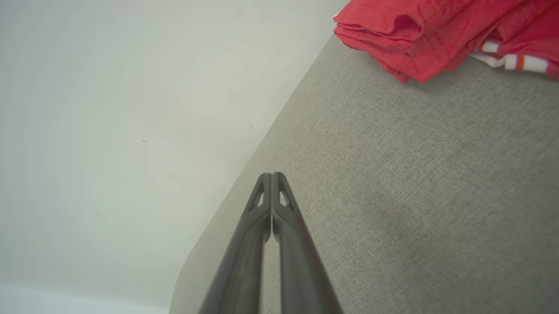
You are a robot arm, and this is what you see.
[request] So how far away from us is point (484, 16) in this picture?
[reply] Estimated at 12.2 centimetres.
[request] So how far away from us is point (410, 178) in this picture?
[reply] Estimated at 16.5 centimetres.
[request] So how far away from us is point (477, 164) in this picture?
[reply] Estimated at 13.3 centimetres.
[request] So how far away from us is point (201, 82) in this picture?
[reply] Estimated at 54.2 centimetres.
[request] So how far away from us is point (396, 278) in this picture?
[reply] Estimated at 14.8 centimetres.
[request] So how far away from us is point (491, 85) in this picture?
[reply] Estimated at 14.1 centimetres.
